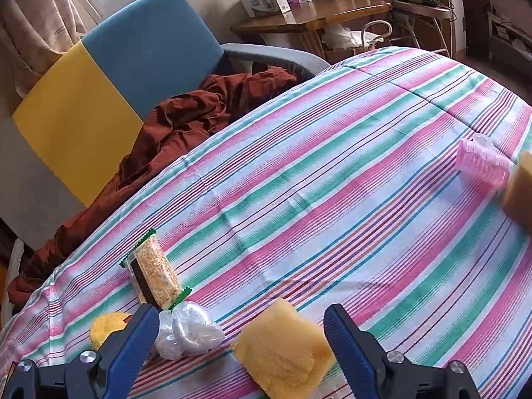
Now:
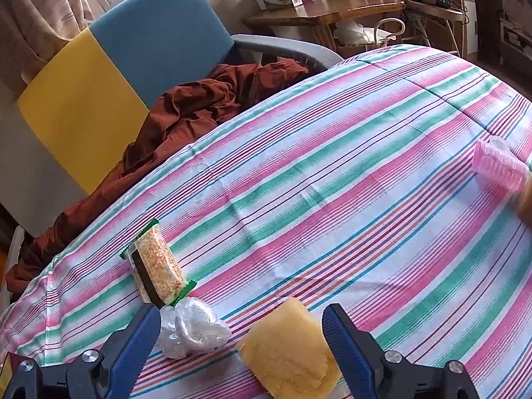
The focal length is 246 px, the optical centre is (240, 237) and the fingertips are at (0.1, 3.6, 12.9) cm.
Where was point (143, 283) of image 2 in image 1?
[142, 290]
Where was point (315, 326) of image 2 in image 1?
[303, 325]
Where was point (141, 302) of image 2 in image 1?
[139, 306]
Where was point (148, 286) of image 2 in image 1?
[147, 293]
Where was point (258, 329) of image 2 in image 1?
[250, 330]
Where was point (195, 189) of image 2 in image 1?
[188, 199]
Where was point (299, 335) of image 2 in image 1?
[288, 333]
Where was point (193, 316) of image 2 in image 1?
[190, 318]
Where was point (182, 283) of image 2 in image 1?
[178, 290]
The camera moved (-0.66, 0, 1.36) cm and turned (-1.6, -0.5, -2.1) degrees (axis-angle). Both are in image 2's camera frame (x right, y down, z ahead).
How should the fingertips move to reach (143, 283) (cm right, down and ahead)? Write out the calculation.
Same point in image 1: (142, 290)
Lens distortion: small
Corrected for the turn = (142, 290) rotated by (1.6, 0.5, 2.1) degrees = (143, 279)
Shift in y = 279 - 283 = -4 px, too small to triangulate
Depth by eye ~ 22.5 cm
Right of the camera ~ -9.5 cm
Down from the camera ~ 4.5 cm
From the fingertips = (right, down, depth) - fingertips = (-9.5, 4.5, 22.5) - (0.1, 3.6, 12.9) = (-9.6, 0.9, 9.6) cm
Between the fingers? no
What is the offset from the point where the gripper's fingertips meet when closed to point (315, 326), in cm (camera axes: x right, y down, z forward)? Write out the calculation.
Same point in image 1: (303, 325)
Lens distortion: too large to triangulate
Depth by eye ~ 13.5 cm
Right of the camera ~ 4.4 cm
Down from the camera ~ 5.3 cm
From the fingertips = (right, down, depth) - fingertips = (4.4, 5.3, 13.5) - (0.1, 3.6, 12.9) = (4.3, 1.7, 0.6) cm
Between the fingers? maybe
